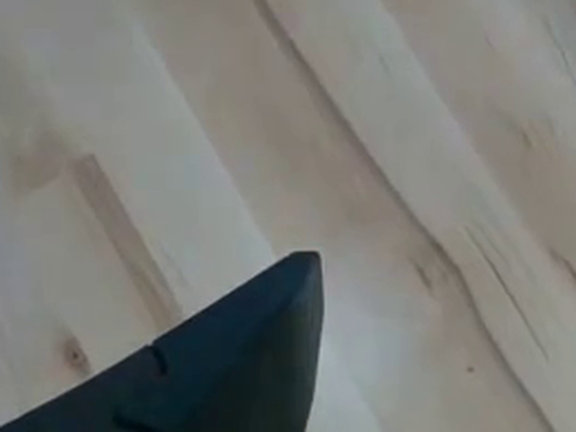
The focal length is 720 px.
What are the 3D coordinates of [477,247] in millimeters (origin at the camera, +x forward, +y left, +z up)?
(271, -73, -13)

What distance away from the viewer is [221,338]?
0.080 m

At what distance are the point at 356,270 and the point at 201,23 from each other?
0.118 meters

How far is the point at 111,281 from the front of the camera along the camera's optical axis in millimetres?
312

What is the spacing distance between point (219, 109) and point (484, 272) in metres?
0.124

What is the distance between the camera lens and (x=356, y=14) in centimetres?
28.3

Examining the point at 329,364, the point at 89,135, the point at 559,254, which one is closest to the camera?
the point at 559,254

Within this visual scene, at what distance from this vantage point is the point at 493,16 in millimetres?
268

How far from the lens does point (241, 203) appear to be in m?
0.297

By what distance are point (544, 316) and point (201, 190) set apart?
0.144 meters

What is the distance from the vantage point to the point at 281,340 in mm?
87

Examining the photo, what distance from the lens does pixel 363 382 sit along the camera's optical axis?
0.284m

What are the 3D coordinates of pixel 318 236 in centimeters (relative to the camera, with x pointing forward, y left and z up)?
(28.9, -1.3, -0.8)

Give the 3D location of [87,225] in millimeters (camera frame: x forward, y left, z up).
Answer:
(315, 78, -3)

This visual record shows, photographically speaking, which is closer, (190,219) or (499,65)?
(499,65)

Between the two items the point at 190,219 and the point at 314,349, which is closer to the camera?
the point at 314,349

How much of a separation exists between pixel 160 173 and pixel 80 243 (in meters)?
0.043

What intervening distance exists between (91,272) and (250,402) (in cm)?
24.6

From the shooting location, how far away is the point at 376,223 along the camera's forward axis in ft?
0.926

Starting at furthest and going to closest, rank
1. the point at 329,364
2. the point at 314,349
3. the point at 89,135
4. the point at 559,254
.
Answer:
the point at 89,135
the point at 329,364
the point at 559,254
the point at 314,349

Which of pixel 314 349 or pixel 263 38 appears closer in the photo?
pixel 314 349

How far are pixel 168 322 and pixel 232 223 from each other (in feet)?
0.154

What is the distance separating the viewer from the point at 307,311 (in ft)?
0.319
